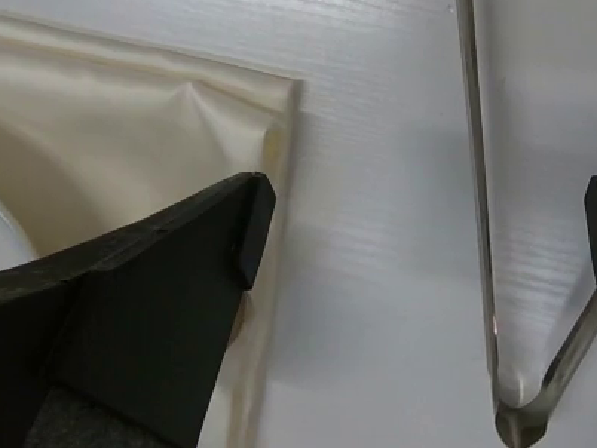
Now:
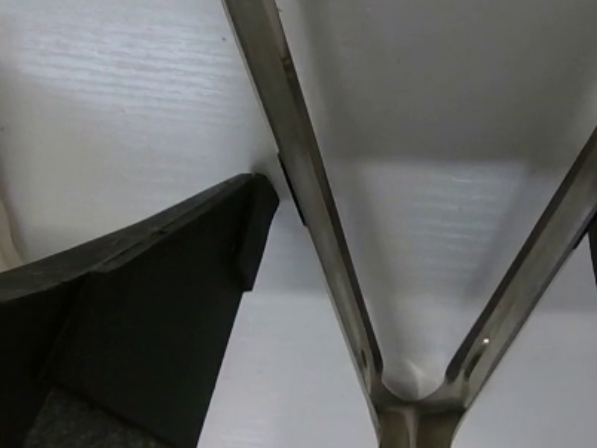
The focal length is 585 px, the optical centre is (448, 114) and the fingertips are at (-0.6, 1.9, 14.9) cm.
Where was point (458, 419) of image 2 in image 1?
[547, 419]
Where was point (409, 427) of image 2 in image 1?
[513, 426]
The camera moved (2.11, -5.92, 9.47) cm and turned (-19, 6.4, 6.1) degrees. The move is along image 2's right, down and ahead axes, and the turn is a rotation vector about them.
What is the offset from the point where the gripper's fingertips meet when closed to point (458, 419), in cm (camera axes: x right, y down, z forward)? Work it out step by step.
Same point in image 1: (547, 419)
Lens distortion: small
Corrected for the turn = (547, 419) rotated by (19, -6.4, -6.1) degrees = (492, 192)
Disparity in y = 192 - 419 = -227 px
Pixels from centre = 192 - 114 = 78 px
Depth = (focal length * move down - pixels from centre * move ahead) / disparity = (585 * (-5.92) - 78 * 9.47) / (-227) = (-3463.2 - 738.66) / (-227) = -4201.86 / (-227) = 18.5 cm
Right of the camera = (x - centre x) * depth / focal length = (458 - 448) * 18.5 / 585 = 0.3 cm
Down from the camera = (y - centre y) * depth / focal length = (419 - 114) * 18.5 / 585 = 9.6 cm
From the fingertips = (right, down, depth) - fingertips = (0.3, 9.6, 18.5) - (-0.6, 1.9, 14.9) = (0.9, 7.7, 3.6) cm
Between the fingers? no
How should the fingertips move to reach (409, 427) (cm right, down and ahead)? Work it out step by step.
Same point in image 1: (513, 426)
Lens distortion: small
Corrected for the turn = (513, 426) rotated by (19, -6.4, -6.1) degrees = (463, 202)
Disparity in y = 202 - 427 = -225 px
Pixels from centre = 202 - 114 = 88 px
Depth = (focal length * move down - pixels from centre * move ahead) / disparity = (585 * (-5.92) - 88 * 9.47) / (-225) = (-3463.2 - 833.36) / (-225) = -4296.56 / (-225) = 19.1 cm
Right of the camera ~ -1.3 cm
Down from the camera ~ 10.4 cm
From the fingertips = (right, down, depth) - fingertips = (-1.3, 10.4, 19.1) - (-0.6, 1.9, 14.9) = (-0.7, 8.5, 4.2) cm
Between the fingers? no
